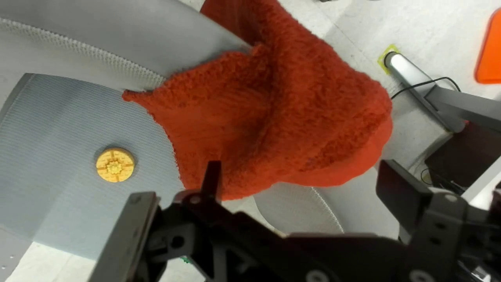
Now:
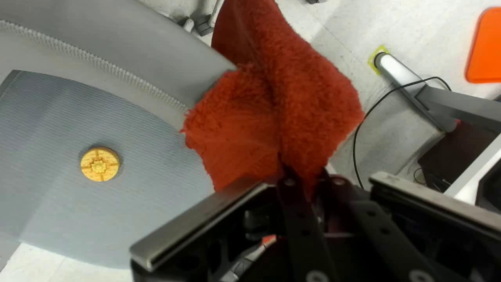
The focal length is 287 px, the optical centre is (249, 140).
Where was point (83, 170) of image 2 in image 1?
[98, 171]
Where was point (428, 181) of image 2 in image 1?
[435, 182]
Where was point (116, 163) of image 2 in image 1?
[131, 164]
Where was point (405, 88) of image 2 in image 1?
[415, 88]
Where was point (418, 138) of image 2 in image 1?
[426, 138]
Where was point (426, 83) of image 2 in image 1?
[435, 83]
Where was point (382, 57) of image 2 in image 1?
[393, 56]
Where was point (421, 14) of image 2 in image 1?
[432, 13]
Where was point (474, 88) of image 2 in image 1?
[483, 89]
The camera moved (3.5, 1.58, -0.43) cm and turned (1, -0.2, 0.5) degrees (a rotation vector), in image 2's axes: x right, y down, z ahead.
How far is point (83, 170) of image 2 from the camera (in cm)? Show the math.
In image 1: (98, 171)
Lens distortion: small
Without the rotation = (98, 171) rotated by (-1, 0.2, -0.5) degrees = (99, 177)
Parallax in x = 99 - 83 = 16 px
Pixels from centre = 99 - 249 = -150 px
Depth = (focal length * move right - pixels from centre * move ahead) / parallax = (287 * 3.5 - (-150) * (-0.43)) / 16 = (1004.5 - 64.5) / 16 = 940 / 16 = 58.8 cm
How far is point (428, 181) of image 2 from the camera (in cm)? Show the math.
In image 1: (435, 182)
Lens distortion: small
Without the rotation = (435, 182) rotated by (-1, 0.2, -0.5) degrees = (437, 186)
Parallax in x = 437 - 428 = 9 px, too small to triangulate
Depth by eye: about 126.6 cm
